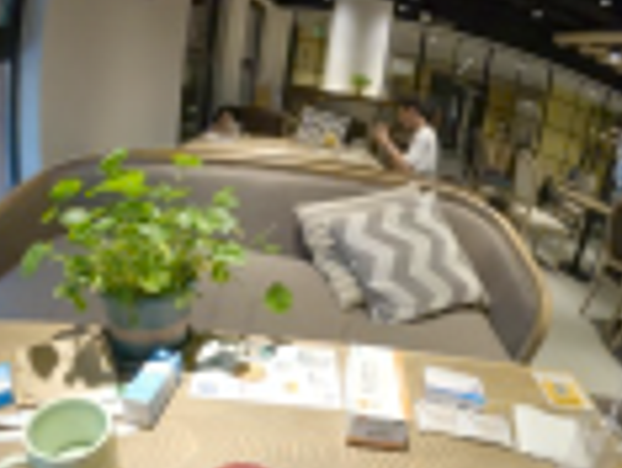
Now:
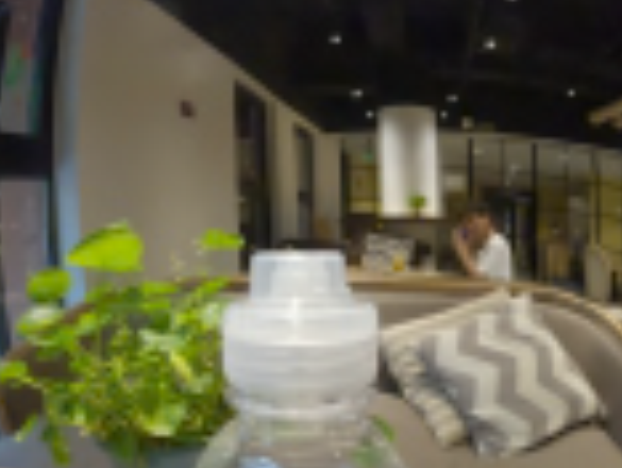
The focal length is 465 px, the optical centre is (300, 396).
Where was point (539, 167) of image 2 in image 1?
[492, 68]
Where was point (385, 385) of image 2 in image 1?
[300, 253]
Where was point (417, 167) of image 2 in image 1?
[366, 51]
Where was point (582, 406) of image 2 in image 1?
[465, 293]
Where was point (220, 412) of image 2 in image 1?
[188, 277]
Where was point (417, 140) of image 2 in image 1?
[371, 27]
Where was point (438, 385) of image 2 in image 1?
[343, 258]
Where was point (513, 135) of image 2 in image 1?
[471, 36]
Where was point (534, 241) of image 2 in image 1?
[474, 133]
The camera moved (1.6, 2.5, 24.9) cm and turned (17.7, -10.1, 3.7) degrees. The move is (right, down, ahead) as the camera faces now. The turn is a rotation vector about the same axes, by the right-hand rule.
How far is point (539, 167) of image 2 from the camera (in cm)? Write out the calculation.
In image 1: (492, 68)
Lens distortion: too large to triangulate
Estimated depth: about 498.8 cm
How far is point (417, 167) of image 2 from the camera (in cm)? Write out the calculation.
In image 1: (366, 51)
Lens distortion: too large to triangulate
Estimated depth: about 451.3 cm
